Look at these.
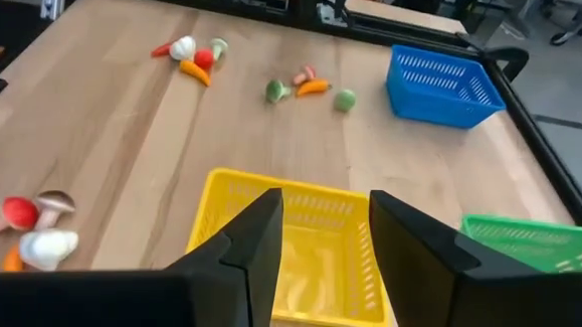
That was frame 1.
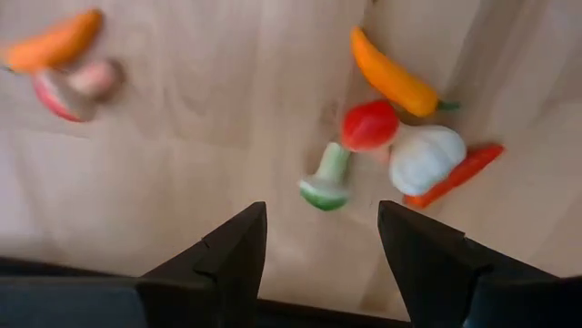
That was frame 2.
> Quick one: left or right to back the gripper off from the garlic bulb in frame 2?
left
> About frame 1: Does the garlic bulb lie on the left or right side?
left
